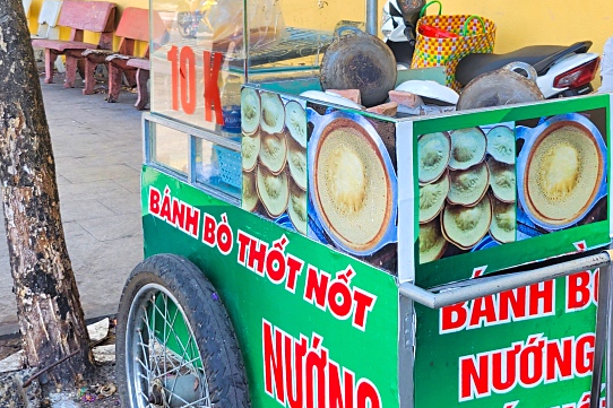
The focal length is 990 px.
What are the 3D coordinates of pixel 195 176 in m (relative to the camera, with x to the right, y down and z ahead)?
(-0.32, -0.08, 2.83)

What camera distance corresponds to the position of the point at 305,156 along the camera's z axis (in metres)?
2.19

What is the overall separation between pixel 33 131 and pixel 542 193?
2117 mm

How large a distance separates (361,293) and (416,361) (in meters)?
0.18

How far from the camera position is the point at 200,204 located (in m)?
2.73

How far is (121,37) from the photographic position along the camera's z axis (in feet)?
38.8

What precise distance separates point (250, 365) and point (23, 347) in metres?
1.56

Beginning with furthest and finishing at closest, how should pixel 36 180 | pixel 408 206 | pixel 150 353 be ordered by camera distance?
1. pixel 36 180
2. pixel 150 353
3. pixel 408 206

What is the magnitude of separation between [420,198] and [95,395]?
2114 millimetres

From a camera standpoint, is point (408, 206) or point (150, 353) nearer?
point (408, 206)

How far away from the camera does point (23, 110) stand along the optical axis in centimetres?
357

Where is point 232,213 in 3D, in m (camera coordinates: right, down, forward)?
(-0.19, 0.02, 2.56)

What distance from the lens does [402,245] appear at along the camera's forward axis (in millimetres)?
1919

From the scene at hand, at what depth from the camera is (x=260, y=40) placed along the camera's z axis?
2.89 meters

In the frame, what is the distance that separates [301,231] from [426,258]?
0.36 m

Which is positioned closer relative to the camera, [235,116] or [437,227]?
[437,227]

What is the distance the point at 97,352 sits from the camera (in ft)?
13.1

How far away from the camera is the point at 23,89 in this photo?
356 centimetres

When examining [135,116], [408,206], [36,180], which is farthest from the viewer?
[135,116]

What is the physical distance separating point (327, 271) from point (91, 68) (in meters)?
10.2

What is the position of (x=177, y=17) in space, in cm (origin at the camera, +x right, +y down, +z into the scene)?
(-40, -58, 305)

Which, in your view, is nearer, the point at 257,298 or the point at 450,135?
the point at 450,135

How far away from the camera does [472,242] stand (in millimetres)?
2044
